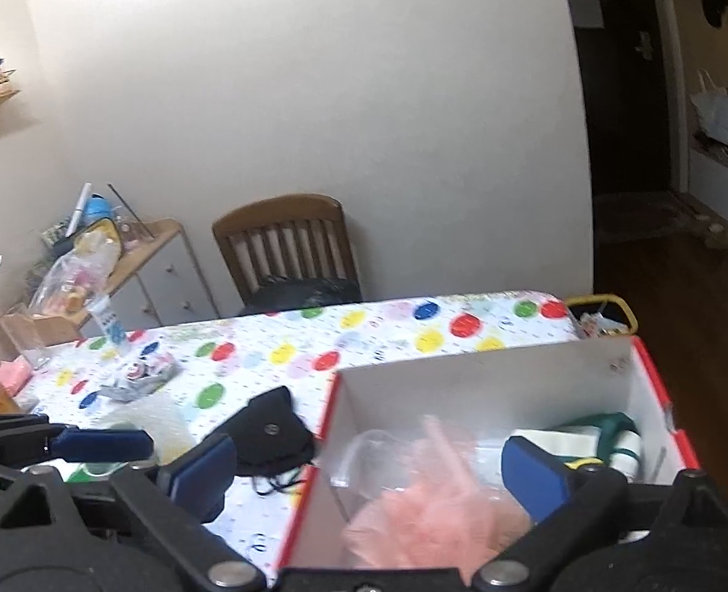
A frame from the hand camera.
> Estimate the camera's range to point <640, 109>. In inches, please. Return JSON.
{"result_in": 93.4}
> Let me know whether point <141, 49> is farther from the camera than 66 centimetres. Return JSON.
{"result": true}
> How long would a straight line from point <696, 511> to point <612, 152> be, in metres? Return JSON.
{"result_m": 3.029}
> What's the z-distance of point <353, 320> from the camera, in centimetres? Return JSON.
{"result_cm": 69.6}
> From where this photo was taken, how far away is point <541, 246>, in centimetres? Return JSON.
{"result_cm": 133.5}
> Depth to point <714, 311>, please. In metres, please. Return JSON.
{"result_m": 1.538}
